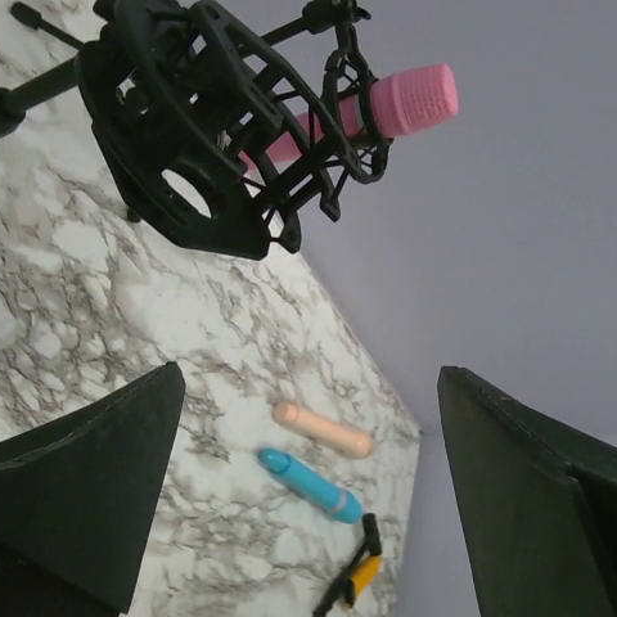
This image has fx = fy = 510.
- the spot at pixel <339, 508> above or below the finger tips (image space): Below
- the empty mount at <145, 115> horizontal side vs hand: Left
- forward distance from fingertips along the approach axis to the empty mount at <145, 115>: 0.064 metres
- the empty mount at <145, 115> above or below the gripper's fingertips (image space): Above
